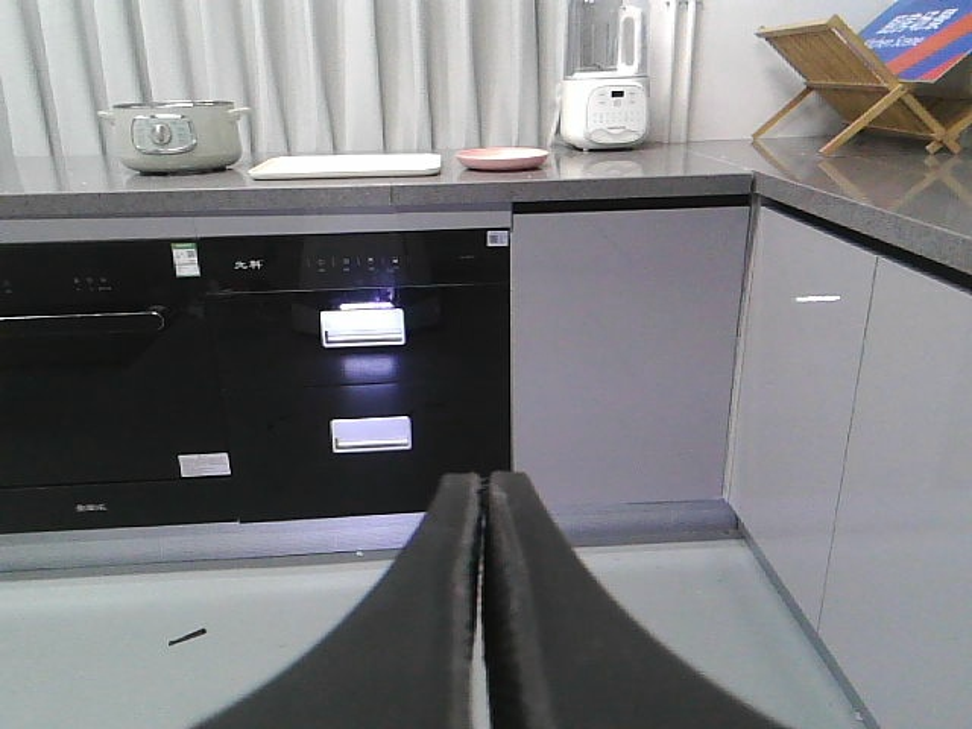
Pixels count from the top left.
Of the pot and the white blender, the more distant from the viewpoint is the white blender.
